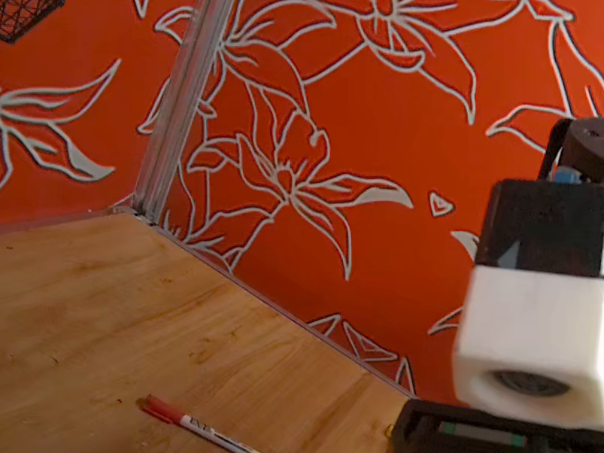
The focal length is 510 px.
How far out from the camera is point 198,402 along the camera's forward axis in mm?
629

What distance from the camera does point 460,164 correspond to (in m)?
0.751

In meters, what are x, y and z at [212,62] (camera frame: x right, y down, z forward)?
(-0.123, -0.240, 0.925)

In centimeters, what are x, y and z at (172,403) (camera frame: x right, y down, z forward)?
(-12.9, 18.1, 61.7)

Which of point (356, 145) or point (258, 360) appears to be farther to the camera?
point (356, 145)

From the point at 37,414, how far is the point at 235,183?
1.522 ft

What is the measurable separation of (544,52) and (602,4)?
96 mm

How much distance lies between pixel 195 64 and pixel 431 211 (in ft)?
1.400

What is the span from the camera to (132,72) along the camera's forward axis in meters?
0.868

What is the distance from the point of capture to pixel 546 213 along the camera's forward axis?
96 mm

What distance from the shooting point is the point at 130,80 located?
0.874 metres

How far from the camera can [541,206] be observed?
0.097 m

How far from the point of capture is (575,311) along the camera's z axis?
86mm

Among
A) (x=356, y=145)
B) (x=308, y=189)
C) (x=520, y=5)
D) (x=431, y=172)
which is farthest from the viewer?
(x=308, y=189)

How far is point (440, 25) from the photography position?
0.735 meters

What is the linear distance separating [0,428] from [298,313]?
0.465 metres

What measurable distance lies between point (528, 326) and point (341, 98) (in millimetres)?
765

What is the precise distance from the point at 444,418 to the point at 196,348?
576 mm

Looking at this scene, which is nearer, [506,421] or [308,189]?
[506,421]

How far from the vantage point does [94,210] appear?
94.0 centimetres

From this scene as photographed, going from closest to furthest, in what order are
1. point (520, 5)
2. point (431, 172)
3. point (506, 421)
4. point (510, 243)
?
point (510, 243) < point (506, 421) < point (520, 5) < point (431, 172)

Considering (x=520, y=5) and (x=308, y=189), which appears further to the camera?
(x=308, y=189)

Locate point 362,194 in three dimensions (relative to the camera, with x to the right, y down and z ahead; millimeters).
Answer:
(100, -49, 838)
